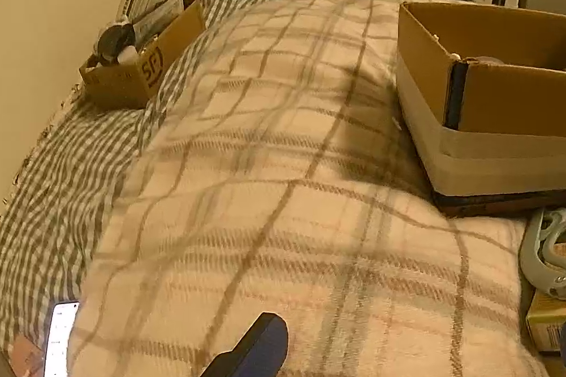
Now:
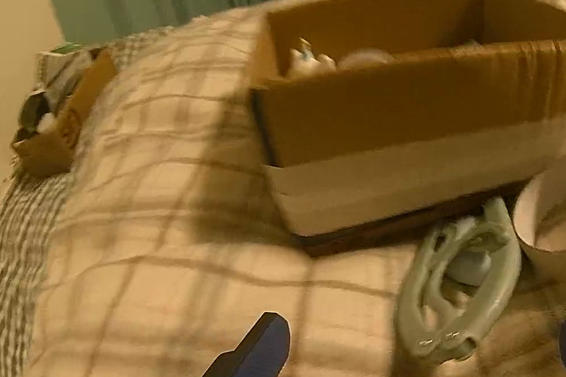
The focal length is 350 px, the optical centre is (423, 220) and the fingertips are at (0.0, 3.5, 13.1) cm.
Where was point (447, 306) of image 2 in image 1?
out of view
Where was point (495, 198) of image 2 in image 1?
out of view
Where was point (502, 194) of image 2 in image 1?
out of view
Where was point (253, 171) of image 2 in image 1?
[387, 136]
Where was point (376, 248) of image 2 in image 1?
[496, 218]
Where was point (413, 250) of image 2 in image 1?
[523, 225]
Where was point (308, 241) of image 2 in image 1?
[445, 201]
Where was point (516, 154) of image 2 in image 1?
out of view
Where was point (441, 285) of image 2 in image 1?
[555, 249]
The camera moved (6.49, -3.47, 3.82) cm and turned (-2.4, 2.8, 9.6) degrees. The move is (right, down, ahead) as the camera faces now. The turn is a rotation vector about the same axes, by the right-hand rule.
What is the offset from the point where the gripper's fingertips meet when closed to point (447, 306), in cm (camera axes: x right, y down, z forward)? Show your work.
Same point in image 1: out of view, so can't triangulate
Estimated depth ≈ 15.1 cm
Right of the camera = (x - centre x) * depth / focal length = (447 - 423) * 15.1 / 350 = 1.0 cm
Down from the camera = (y - centre y) * depth / focal length = (306 - 220) * 15.1 / 350 = 3.7 cm
Offset = (right, down, depth) - fingertips = (1.0, 3.7, 15.1) - (0.0, 3.5, 13.1) = (1.0, 0.2, 2.0) cm
Between the fingers? no
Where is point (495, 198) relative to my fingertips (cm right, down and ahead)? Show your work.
Same point in image 1: out of view, so can't triangulate
Estimated depth ≈ 21.5 cm
Right of the camera = (x - centre x) * depth / focal length = (495 - 423) * 21.5 / 350 = 4.4 cm
Down from the camera = (y - centre y) * depth / focal length = (198 - 220) * 21.5 / 350 = -1.4 cm
Offset = (right, down, depth) - fingertips = (4.4, -1.4, 21.5) - (0.0, 3.5, 13.1) = (4.4, -4.9, 8.4) cm
Between the fingers? no
